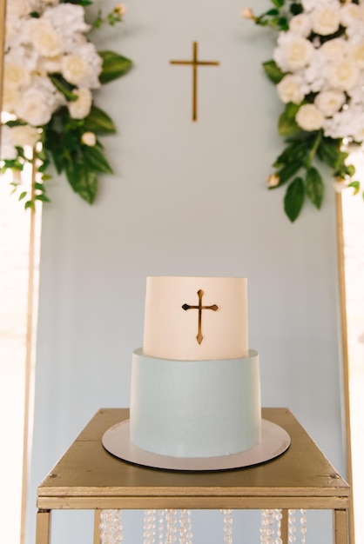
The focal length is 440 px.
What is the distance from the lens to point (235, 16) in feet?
4.50

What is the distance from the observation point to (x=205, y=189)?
1.34m

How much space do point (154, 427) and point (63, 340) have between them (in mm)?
649

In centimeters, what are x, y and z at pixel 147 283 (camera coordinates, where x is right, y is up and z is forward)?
(-6, -2, 81)

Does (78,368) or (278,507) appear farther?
(78,368)

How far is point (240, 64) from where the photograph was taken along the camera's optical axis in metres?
1.37

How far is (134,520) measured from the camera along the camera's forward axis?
4.03ft

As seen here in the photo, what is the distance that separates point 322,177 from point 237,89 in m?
0.38

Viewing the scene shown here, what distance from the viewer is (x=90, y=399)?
1.28 meters

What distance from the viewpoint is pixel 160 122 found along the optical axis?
135 centimetres

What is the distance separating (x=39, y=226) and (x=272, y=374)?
815 mm

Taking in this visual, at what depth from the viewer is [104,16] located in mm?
1358

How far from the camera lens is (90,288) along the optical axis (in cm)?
130

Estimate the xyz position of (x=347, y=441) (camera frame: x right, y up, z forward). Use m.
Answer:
(0.47, -0.48, 1.25)

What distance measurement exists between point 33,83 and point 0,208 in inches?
14.4

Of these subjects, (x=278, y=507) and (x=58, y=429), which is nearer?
(x=278, y=507)

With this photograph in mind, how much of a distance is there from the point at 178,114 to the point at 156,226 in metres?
0.36

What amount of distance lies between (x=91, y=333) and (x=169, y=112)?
0.71 meters

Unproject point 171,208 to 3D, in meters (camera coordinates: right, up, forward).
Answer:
(-0.03, 0.19, 1.33)

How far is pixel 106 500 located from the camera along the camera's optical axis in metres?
0.61
